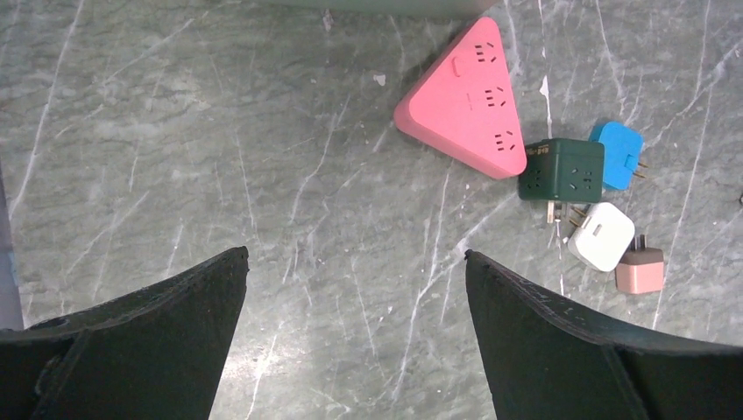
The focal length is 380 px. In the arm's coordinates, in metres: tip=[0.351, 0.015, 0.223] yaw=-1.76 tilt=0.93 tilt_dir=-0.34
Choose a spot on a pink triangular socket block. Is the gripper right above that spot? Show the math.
Pink triangular socket block: at (455, 111)
Going straight down, the gripper lands at: (320, 236)
Gap right in the image ~ 0.114 m
Gap up in the image ~ 0.112 m
Image right, in the arm's axes = (cos(yaw), sin(yaw)) = (cos(-1.76), sin(-1.76)) = (-0.188, -0.982)
Image up, in the arm's axes = (-sin(yaw), cos(yaw)) = (0.982, -0.188)
Move = gap right * image right + gap up * image up = 0.114 * (-0.188, -0.982) + 0.112 * (0.982, -0.188) = (0.089, -0.133) m
Target = tip + move = (0.351, 0.015) + (0.089, -0.133) = (0.440, -0.118) m
Length of the move = sqrt(0.089**2 + (-0.133)**2) = 0.160 m
Lined up (within 0.02 m)? 0.160 >= 0.02, so no
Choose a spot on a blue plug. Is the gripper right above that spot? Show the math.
Blue plug: at (620, 139)
Going straight down, the gripper lands at: (320, 236)
Gap right in the image ~ 0.314 m
Gap up in the image ~ 0.104 m
Image right, in the arm's axes = (cos(yaw), sin(yaw)) = (cos(-1.76), sin(-1.76)) = (-0.188, -0.982)
Image up, in the arm's axes = (-sin(yaw), cos(yaw)) = (0.982, -0.188)
Move = gap right * image right + gap up * image up = 0.314 * (-0.188, -0.982) + 0.104 * (0.982, -0.188) = (0.043, -0.328) m
Target = tip + move = (0.351, 0.015) + (0.043, -0.328) = (0.394, -0.313) m
Length of the move = sqrt(0.043**2 + (-0.328)**2) = 0.331 m
Lined up (within 0.02 m)? 0.331 >= 0.02, so no
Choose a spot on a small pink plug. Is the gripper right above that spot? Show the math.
Small pink plug: at (638, 270)
Going straight down, the gripper lands at: (320, 236)
Gap right in the image ~ 0.332 m
Gap up in the image ~ -0.035 m
Image right, in the arm's axes = (cos(yaw), sin(yaw)) = (cos(-1.76), sin(-1.76)) = (-0.188, -0.982)
Image up, in the arm's axes = (-sin(yaw), cos(yaw)) = (0.982, -0.188)
Move = gap right * image right + gap up * image up = 0.332 * (-0.188, -0.982) + (-0.035) * (0.982, -0.188) = (-0.097, -0.319) m
Target = tip + move = (0.351, 0.015) + (-0.097, -0.319) = (0.254, -0.304) m
Length of the move = sqrt((-0.097)**2 + (-0.319)**2) = 0.333 m
Lined up (within 0.02 m)? 0.333 >= 0.02, so no
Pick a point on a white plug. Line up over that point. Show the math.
White plug: at (602, 236)
Going straight down, the gripper lands at: (320, 236)
Gap right in the image ~ 0.294 m
Gap up in the image ~ 0.000 m
Image right, in the arm's axes = (cos(yaw), sin(yaw)) = (cos(-1.76), sin(-1.76)) = (-0.188, -0.982)
Image up, in the arm's axes = (-sin(yaw), cos(yaw)) = (0.982, -0.188)
Move = gap right * image right + gap up * image up = 0.294 * (-0.188, -0.982) + 0.000 * (0.982, -0.188) = (-0.055, -0.289) m
Target = tip + move = (0.351, 0.015) + (-0.055, -0.289) = (0.296, -0.274) m
Length of the move = sqrt((-0.055)**2 + (-0.289)**2) = 0.294 m
Lined up already (within 0.02 m)? 0.294 >= 0.02, so no
